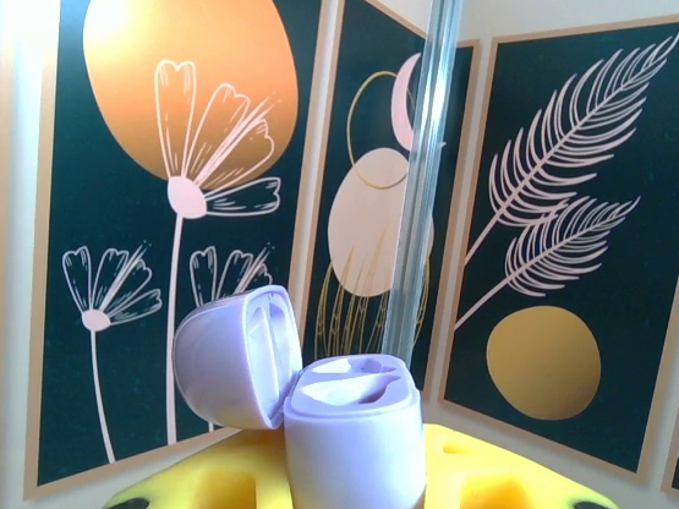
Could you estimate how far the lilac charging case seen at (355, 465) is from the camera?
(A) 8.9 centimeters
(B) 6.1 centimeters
B
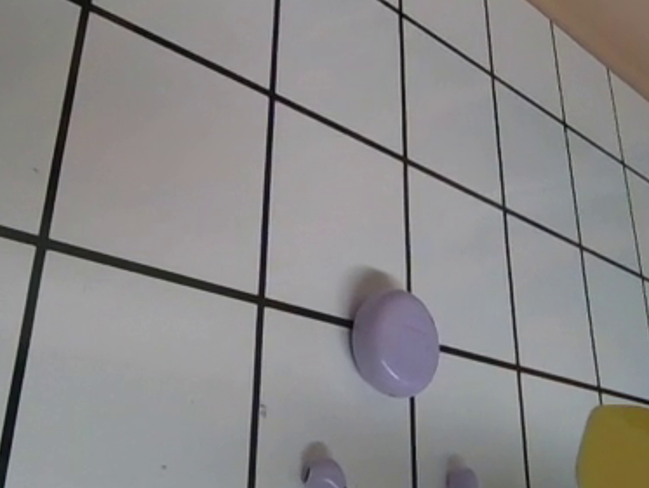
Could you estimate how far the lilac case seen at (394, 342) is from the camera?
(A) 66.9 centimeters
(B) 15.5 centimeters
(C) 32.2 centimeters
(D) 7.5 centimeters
C
